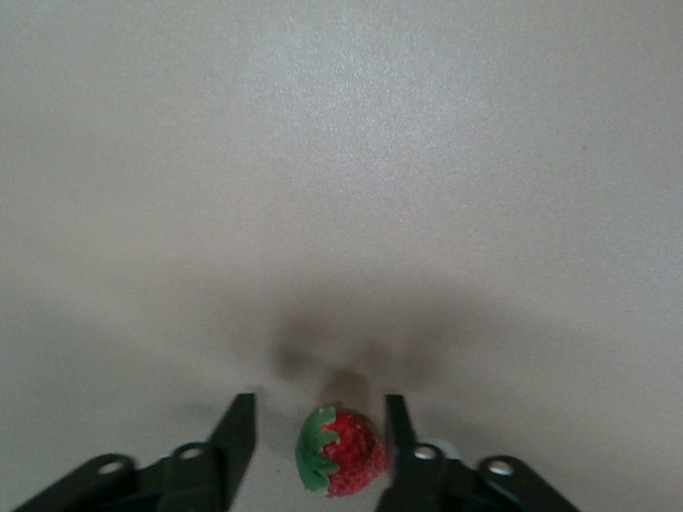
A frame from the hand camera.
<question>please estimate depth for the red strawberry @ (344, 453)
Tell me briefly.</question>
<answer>I'd say 14.9 centimetres.</answer>
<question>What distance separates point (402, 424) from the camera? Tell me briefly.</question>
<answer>Roughly 13.5 centimetres from the viewpoint.</answer>
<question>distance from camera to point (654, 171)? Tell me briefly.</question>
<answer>14.8 centimetres, roughly.</answer>
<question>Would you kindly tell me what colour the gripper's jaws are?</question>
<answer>They are black.</answer>
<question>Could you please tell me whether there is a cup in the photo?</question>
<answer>No, there isn't.</answer>
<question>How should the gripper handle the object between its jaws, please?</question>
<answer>Please close the jaws gently around its sides so that it isn't squashed.</answer>
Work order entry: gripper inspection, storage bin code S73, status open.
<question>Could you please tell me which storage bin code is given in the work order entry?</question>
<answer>The storage bin code given is S73.</answer>
